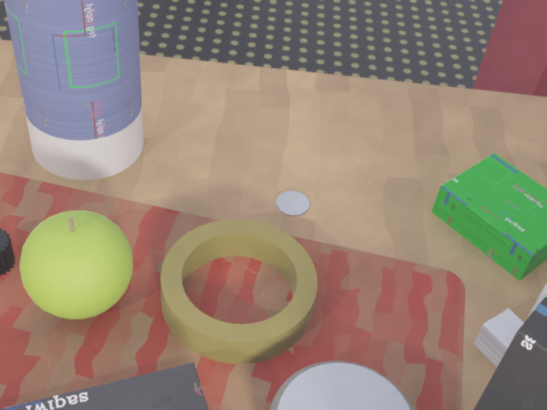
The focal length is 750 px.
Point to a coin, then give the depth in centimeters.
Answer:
[292,203], 57.3 centimeters

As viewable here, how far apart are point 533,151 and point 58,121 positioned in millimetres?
396

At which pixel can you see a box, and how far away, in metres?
(497, 213), 0.546 metres

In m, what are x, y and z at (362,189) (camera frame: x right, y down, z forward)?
(0.071, -0.013, 0.594)

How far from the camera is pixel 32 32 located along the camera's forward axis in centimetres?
48.4

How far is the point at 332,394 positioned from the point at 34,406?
162mm

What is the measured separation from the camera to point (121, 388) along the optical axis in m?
0.409

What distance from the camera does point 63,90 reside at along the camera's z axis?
51.2 centimetres

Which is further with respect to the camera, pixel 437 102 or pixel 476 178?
pixel 437 102

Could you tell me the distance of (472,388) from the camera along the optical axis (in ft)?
1.556

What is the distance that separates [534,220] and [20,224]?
0.372 metres

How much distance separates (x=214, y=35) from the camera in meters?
2.013

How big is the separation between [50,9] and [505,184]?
0.349 metres

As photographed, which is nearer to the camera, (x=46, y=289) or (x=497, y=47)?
(x=46, y=289)

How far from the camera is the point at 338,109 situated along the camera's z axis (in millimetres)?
664

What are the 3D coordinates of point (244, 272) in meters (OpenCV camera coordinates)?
(-0.021, 0.048, 0.523)

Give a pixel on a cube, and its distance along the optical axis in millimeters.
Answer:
[497,336], 474 millimeters

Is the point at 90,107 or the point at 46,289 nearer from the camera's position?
the point at 46,289

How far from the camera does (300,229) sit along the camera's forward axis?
1.829 feet

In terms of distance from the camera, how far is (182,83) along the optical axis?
0.670m
